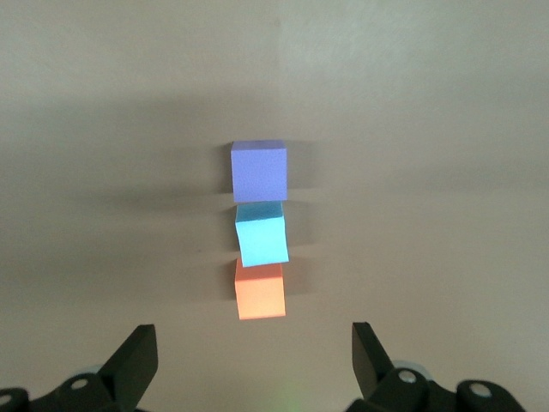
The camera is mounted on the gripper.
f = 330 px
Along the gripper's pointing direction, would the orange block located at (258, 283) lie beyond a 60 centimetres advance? no
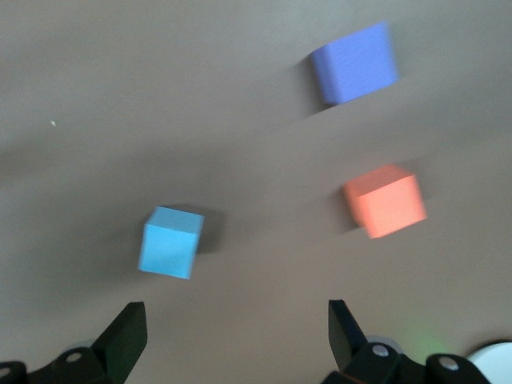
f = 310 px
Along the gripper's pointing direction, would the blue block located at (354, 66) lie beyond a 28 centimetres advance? no
